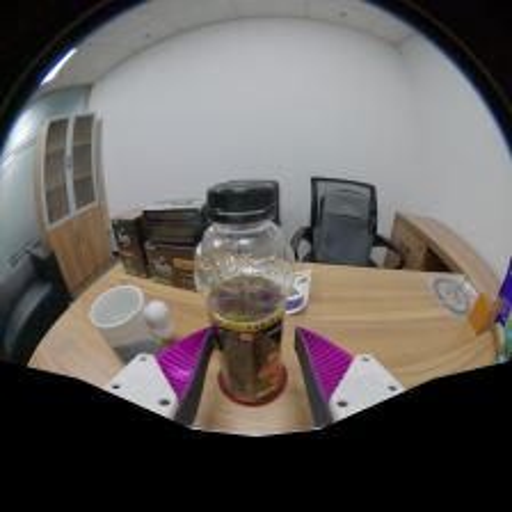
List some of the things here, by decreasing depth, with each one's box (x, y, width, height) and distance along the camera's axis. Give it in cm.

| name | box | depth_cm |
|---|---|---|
| black office chair | [290, 176, 117, 94] | 97.6 |
| wooden cabinet | [384, 219, 43, 51] | 82.4 |
| brown cardboard box | [144, 242, 53, 48] | 37.0 |
| brown cardboard box | [112, 208, 39, 69] | 36.6 |
| white mug | [89, 286, 85, 77] | 19.2 |
| clear plastic bottle | [194, 181, 101, 221] | 10.5 |

